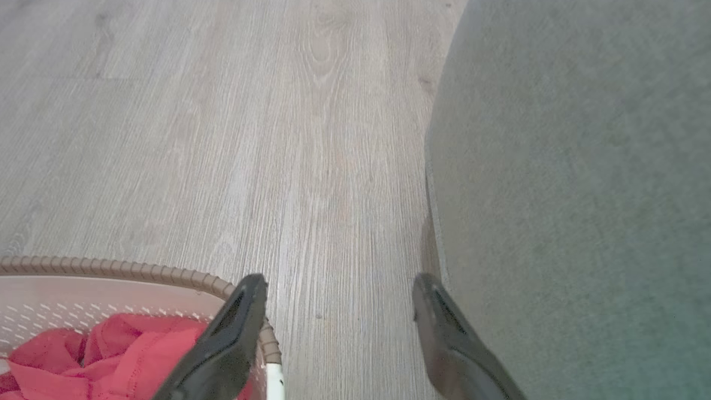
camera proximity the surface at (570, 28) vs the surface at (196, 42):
surface at (570, 28)
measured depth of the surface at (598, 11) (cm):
16.7
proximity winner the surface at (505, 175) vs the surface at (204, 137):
surface at (505, 175)
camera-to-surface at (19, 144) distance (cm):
45.8
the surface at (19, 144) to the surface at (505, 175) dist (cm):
57.6
